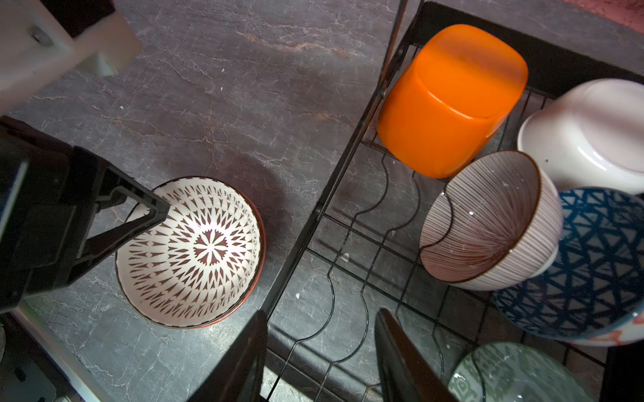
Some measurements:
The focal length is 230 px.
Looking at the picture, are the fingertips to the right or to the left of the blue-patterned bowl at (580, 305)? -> left
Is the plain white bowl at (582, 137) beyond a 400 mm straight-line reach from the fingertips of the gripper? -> no
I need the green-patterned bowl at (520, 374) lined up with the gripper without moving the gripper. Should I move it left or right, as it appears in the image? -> left
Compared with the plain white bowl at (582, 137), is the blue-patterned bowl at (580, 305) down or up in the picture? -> down
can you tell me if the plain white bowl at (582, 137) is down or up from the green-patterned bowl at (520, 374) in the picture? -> up
